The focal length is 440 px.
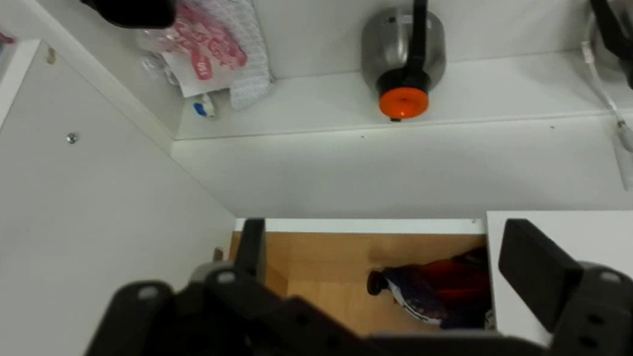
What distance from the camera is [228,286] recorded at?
0.358ft

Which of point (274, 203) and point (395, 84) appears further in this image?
point (274, 203)

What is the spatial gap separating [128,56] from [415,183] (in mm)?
647

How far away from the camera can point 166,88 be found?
1024mm

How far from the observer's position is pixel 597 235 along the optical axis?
1.569 feet

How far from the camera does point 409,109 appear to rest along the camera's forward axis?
2.728 ft

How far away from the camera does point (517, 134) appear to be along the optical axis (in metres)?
0.90

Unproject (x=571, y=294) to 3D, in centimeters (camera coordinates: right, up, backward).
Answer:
(7.0, -3.2, -12.3)

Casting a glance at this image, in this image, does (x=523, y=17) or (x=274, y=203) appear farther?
(x=274, y=203)

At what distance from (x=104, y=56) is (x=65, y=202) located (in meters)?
0.46

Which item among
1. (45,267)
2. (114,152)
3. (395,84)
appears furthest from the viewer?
(395,84)

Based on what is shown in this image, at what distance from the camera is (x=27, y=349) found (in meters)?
0.42

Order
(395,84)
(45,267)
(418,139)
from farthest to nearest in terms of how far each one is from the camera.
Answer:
(418,139), (395,84), (45,267)

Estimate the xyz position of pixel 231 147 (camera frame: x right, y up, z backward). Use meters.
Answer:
(-0.203, 0.073, -1.039)

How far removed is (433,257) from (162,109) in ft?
2.40

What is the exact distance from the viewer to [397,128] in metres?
0.96

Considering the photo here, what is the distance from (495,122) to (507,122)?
0.070 ft

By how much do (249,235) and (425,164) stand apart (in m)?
0.82

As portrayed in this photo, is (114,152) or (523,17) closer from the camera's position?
(114,152)

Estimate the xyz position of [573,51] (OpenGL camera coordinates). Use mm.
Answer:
(510, 252, -899)

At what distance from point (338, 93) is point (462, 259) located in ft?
1.86

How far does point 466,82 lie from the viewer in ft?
3.10

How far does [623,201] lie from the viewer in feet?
2.67
